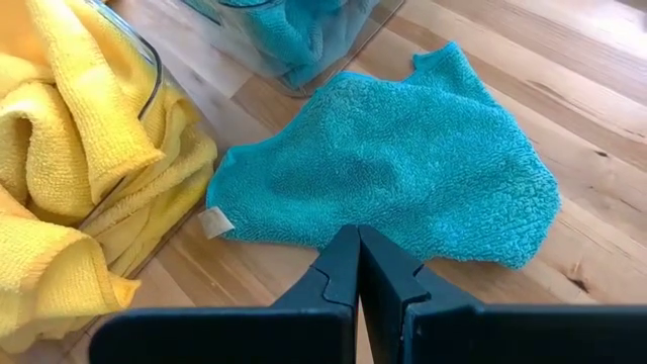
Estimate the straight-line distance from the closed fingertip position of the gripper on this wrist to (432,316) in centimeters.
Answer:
5.9

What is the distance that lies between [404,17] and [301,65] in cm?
11.3

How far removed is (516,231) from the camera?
190 millimetres

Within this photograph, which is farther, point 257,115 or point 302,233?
point 257,115

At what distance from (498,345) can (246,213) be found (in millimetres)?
208

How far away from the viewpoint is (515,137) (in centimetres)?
20.4

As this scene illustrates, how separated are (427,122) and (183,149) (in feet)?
0.536

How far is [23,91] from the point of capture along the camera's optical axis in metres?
0.159

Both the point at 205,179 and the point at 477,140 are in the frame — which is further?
the point at 205,179

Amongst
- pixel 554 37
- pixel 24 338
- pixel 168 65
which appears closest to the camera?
pixel 24 338

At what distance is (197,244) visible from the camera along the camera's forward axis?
9.85 inches

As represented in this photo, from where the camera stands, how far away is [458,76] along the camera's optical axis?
9.52 inches

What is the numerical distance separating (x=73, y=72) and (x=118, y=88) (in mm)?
20

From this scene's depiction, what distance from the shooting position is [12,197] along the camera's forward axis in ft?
0.531

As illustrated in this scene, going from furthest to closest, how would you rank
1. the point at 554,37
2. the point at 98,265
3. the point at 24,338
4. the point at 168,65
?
the point at 168,65
the point at 554,37
the point at 24,338
the point at 98,265

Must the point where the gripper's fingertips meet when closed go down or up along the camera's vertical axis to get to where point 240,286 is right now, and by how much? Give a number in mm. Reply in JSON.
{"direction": "down", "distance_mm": 55}

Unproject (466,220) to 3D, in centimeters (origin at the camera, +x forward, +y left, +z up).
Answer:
(19.6, -8.3, -2.2)

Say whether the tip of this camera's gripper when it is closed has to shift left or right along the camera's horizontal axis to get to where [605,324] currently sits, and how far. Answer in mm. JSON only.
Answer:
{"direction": "right", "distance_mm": 19}

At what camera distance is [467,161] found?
19.9 cm

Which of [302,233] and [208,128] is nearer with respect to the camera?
[302,233]

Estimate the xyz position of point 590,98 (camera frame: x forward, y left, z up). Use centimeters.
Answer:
(23.4, -19.0, 6.1)

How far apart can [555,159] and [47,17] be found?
12.26 inches

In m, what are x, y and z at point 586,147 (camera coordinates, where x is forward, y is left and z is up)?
(0.224, -0.179, 0.025)

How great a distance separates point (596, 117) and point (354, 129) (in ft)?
0.567

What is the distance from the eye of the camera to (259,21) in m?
0.189

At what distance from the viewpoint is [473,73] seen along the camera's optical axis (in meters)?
0.245

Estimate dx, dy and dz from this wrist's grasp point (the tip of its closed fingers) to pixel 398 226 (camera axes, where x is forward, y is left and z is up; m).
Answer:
(0.095, -0.034, -0.009)
